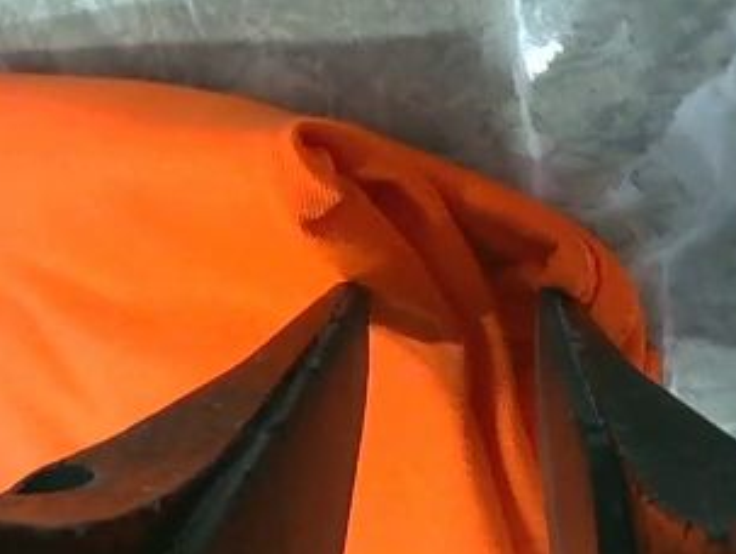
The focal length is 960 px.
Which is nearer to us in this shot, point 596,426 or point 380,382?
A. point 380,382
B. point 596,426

B

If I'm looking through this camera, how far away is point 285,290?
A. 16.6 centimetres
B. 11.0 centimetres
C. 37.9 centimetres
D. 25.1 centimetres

A

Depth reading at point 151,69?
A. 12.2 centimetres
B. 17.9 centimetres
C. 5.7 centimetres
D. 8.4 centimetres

B

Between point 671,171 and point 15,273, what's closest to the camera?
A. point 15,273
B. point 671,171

B

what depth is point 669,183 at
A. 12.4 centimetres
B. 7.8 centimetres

A

